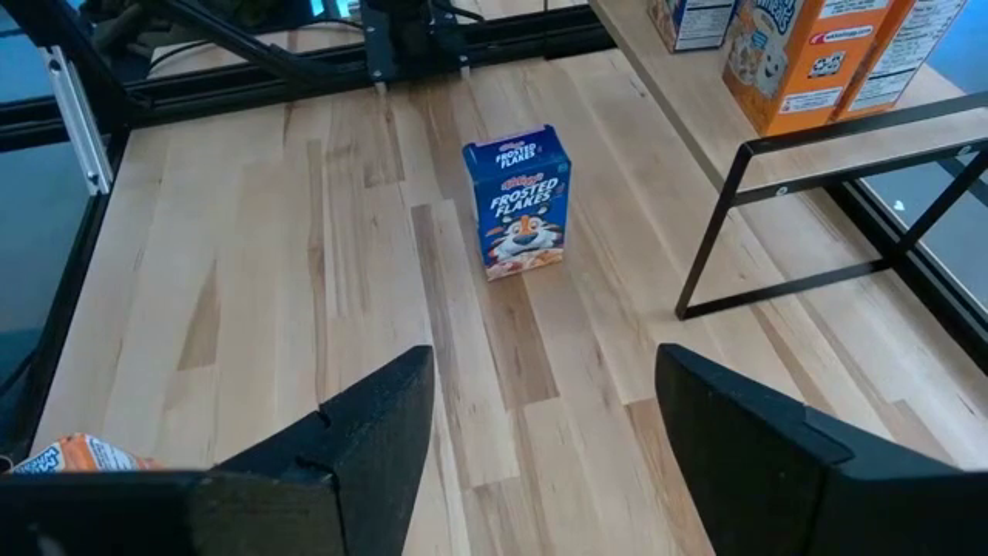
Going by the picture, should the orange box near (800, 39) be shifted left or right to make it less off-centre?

left

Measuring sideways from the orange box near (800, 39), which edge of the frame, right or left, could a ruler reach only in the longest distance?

left

